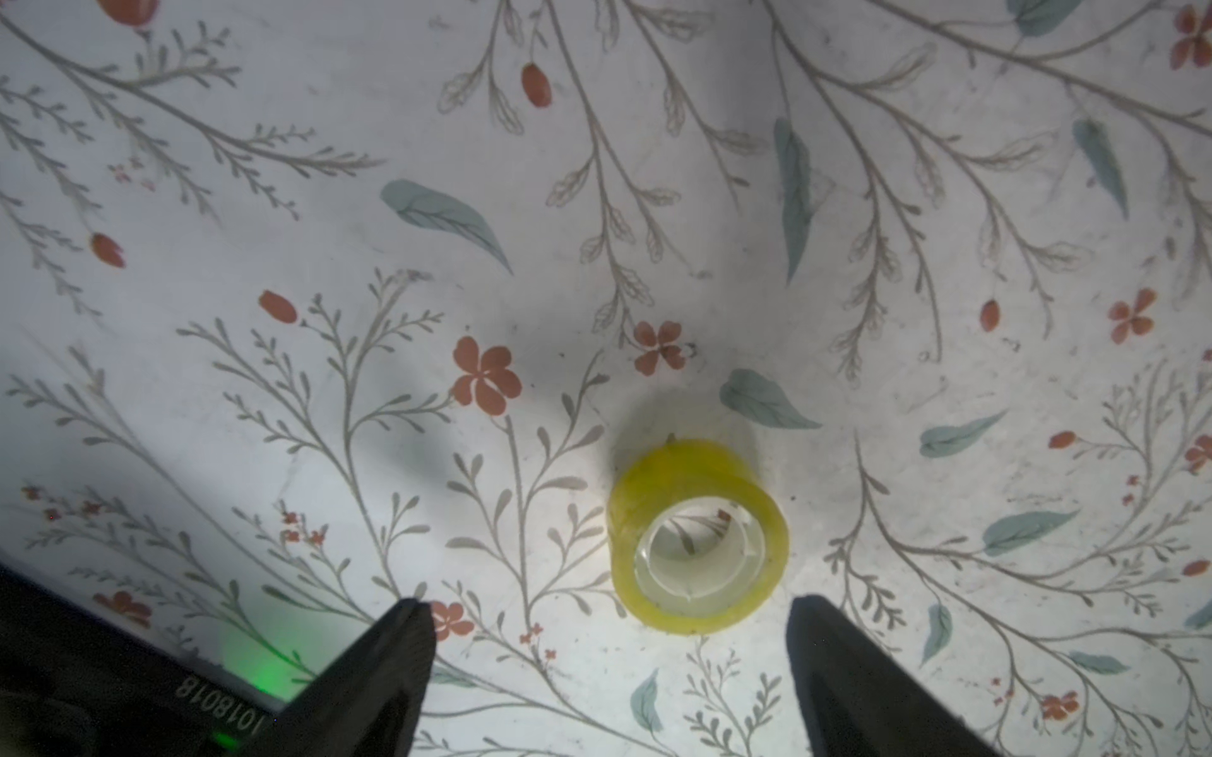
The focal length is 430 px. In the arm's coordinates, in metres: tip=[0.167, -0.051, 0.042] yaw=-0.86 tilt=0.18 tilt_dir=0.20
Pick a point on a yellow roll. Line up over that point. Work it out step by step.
Yellow roll: pixel (692, 595)
Where the gripper would land: (596, 524)
Offset right in the image ≈ 0.026 m
Offset up in the image ≈ -0.013 m
Image right, in the arm's axes = (cos(yaw), sin(yaw)) = (cos(-0.86), sin(-0.86)) = (0.652, -0.758)
Image up, in the arm's axes = (-sin(yaw), cos(yaw)) = (0.758, 0.652)
Move = offset right × image right + offset up × image up = 0.026 × (0.652, -0.758) + (-0.013) × (0.758, 0.652) = (0.007, -0.028) m
New position = tip + move = (0.167, -0.051) + (0.007, -0.028) = (0.174, -0.079) m
Length of the move = √(0.007² + (-0.028)²) = 0.029 m
Lined up before moving (within 0.02 m)? 0.029 ≥ 0.02, so no
